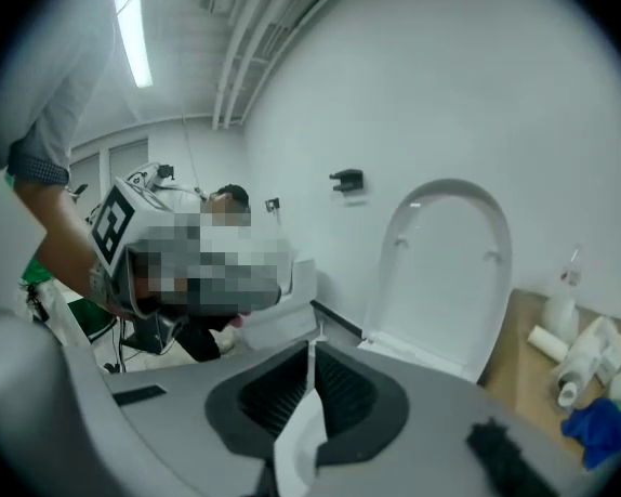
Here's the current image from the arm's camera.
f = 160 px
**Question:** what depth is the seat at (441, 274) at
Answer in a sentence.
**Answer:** Its depth is about 37.0 cm.

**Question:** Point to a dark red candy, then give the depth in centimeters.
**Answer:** I don't see any dark red candy in this image.

